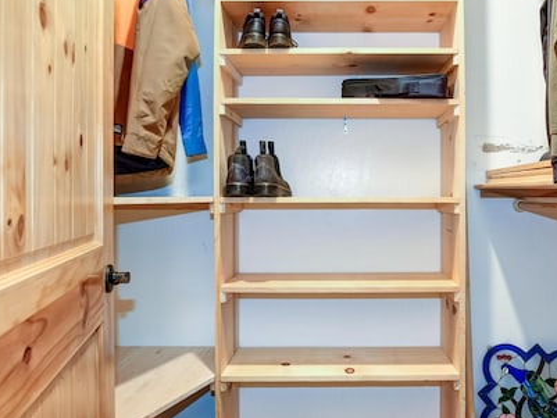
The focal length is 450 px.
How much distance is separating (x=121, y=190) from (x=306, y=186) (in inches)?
28.3

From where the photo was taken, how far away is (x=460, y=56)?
4.54 ft

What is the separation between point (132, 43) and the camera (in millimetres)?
1421

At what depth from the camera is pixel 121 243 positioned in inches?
74.0

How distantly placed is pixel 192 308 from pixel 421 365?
903mm

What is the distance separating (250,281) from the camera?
1.61 meters

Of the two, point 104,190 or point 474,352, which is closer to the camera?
point 104,190

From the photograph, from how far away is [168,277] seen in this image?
73.1 inches

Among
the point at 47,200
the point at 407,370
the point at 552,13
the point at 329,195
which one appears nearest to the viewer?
the point at 47,200

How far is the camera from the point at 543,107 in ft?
5.44

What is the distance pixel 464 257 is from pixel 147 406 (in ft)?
3.53

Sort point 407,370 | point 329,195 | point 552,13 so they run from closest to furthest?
point 552,13 < point 407,370 < point 329,195

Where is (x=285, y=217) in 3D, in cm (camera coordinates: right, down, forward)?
(4, 3, 179)

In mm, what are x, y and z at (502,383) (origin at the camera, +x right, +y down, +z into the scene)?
(884, 692, 1676)

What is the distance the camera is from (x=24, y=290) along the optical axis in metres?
0.61

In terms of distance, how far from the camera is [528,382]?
1.63 m

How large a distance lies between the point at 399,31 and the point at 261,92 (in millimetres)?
592

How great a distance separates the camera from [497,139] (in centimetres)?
169

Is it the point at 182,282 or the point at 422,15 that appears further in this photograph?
the point at 182,282

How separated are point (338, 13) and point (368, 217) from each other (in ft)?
2.53

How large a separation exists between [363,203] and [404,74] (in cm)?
56

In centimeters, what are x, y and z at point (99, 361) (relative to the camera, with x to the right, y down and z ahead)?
(-33, 29, 92)
